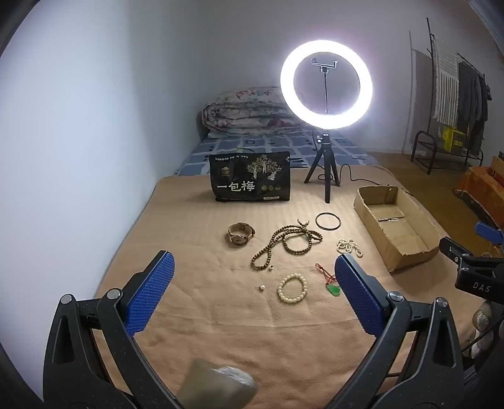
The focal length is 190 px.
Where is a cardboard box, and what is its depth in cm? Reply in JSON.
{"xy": [405, 236], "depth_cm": 38.7}
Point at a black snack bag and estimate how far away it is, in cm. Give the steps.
Location: (238, 176)
Endpoints: (210, 177), (290, 176)
Size in pixels = √((290 − 210)² + (177 − 176)²) = 80 px
Actual size ≈ 23.5 cm
Depth = focal length × actual size ÷ size in pixels = 190 × 23.5 ÷ 80 = 55.8 cm
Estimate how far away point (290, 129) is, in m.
1.27
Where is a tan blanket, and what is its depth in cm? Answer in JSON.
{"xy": [301, 350], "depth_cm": 23.1}
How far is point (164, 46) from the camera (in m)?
0.64
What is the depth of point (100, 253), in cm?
36.4
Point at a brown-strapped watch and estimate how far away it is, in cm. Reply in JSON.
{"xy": [240, 232], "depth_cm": 47.8}
